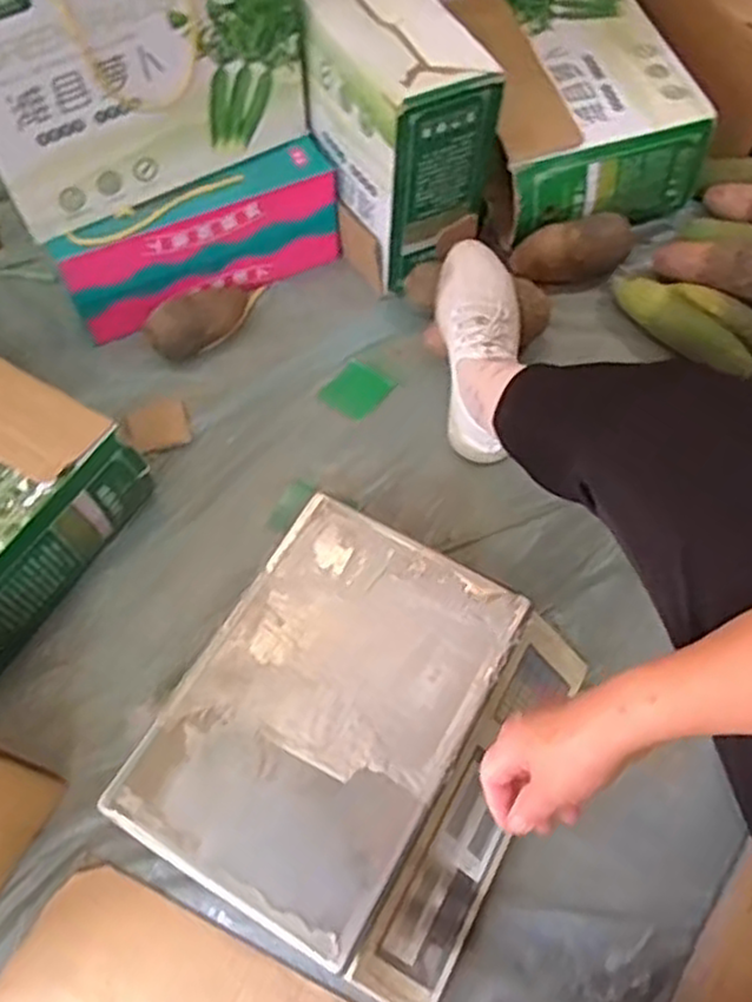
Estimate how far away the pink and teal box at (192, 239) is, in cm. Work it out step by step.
Edge pixels: (70, 300), (337, 190)
Real size ≈ 34.8 cm
Apparent size = √((337 - 70)² + (300 - 190)²) = 289 px
Focal length ≈ 780 px
Distance from the camera = focal length · real size / apparent size = 780 · 34.8 / 289 = 93.9 cm
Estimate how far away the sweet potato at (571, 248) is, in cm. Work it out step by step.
Edge pixels: (509, 267), (634, 239)
Real size ≈ 16.3 cm
Apparent size = √((634 - 509)² + (267 - 239)²) = 128 px
Distance from the camera = focal length · real size / apparent size = 780 · 16.3 / 128 = 99.3 cm
